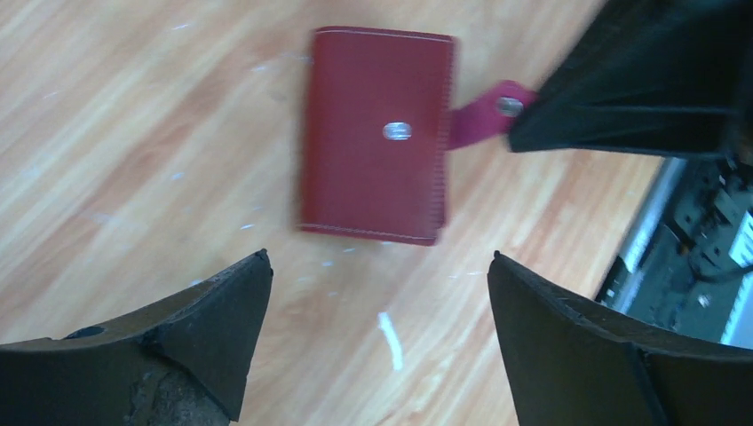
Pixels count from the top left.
Prompt: Can you tell me the distance from the gripper's fingers to the red cover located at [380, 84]? No need to be exact. Reply in plain English.
Response: From the fingertips, the distance to the red cover comes to 3 inches.

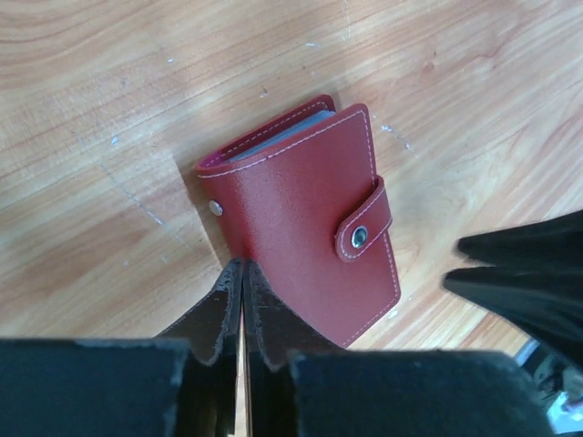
Prompt: Can you tell me the distance from the gripper's fingers to the metal snap located at [361, 232]? No need to be exact. Reply in plain English.
Response: From the fingertips, the distance to the metal snap located at [361, 232] comes to 2 inches.

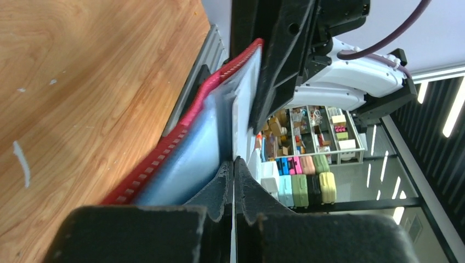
Prompt: Can you tell me the distance from the gripper's fingers to the red stitched cover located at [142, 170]? No need to be exact. Reply in plain English.
Response: From the fingertips, the distance to the red stitched cover comes to 3 inches.

